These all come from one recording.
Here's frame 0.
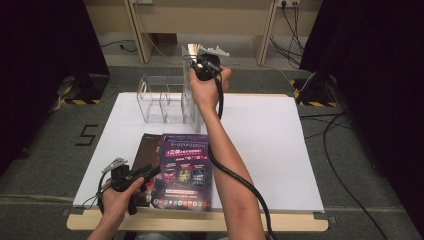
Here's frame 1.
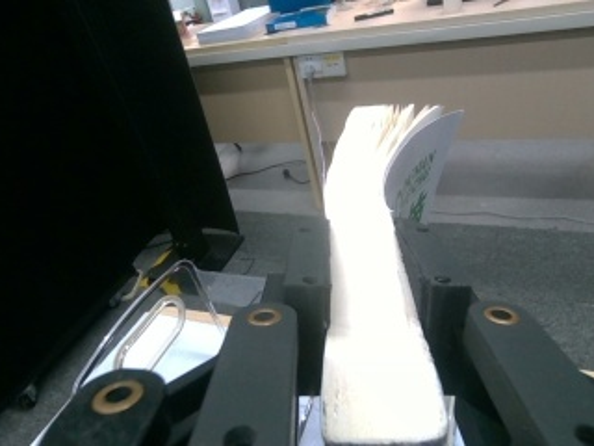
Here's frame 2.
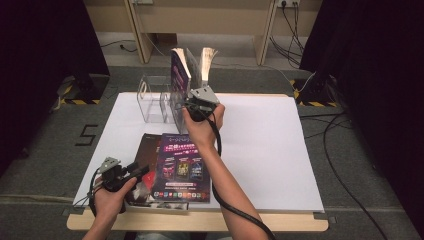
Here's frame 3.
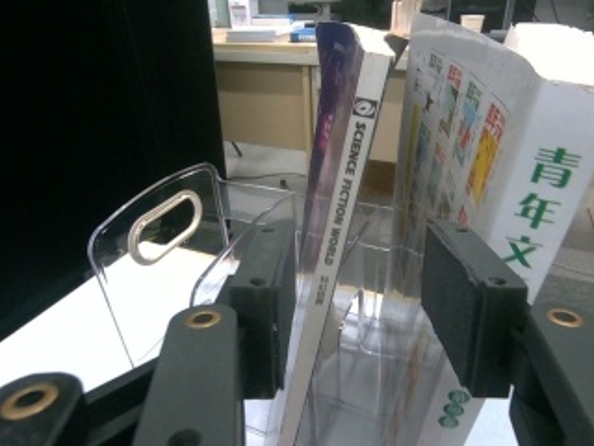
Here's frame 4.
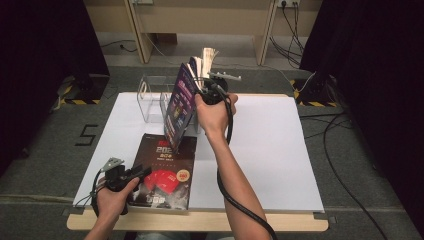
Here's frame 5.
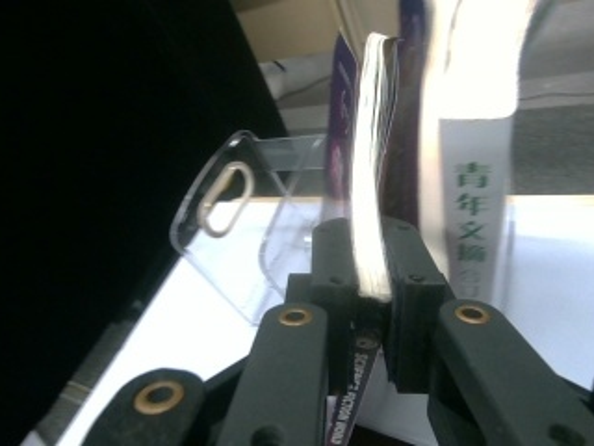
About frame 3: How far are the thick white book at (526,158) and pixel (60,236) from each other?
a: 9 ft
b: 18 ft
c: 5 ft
c
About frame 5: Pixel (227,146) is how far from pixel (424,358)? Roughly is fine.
1 ft
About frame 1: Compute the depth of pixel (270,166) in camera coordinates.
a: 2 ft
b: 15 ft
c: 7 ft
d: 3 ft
c
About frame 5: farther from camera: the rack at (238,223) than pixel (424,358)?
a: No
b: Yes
b
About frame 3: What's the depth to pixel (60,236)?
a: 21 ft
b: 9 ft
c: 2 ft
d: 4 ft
d
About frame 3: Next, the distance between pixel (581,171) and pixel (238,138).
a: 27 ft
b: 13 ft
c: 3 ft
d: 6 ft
d
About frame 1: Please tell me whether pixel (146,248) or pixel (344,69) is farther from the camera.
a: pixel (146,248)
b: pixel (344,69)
a
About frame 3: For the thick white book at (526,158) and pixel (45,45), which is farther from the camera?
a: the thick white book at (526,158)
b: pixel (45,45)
b
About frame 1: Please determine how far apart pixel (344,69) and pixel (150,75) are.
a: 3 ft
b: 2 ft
b
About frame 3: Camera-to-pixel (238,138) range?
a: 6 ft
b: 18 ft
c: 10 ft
a
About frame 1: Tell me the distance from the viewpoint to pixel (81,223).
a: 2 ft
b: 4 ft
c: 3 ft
b
